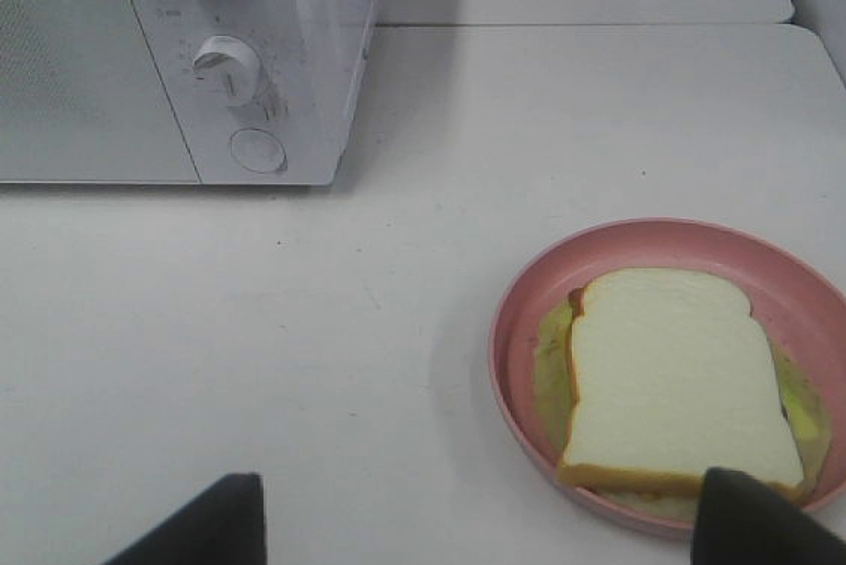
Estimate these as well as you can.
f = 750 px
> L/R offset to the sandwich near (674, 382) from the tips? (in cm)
Right: 10.0 cm
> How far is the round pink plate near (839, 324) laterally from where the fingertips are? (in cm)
Right: 20.7 cm
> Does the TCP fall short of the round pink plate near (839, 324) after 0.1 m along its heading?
Yes
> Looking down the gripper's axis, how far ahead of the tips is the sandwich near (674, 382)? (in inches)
9.0 in
